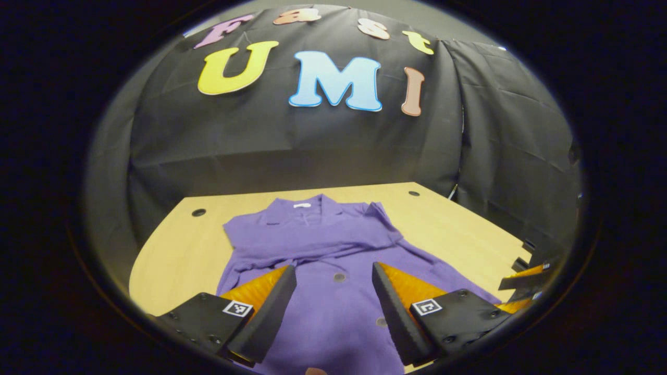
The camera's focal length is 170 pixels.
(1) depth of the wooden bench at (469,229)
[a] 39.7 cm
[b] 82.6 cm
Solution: a
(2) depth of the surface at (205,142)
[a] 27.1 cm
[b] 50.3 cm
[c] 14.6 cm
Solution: b
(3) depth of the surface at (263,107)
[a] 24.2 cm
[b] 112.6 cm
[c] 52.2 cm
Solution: c
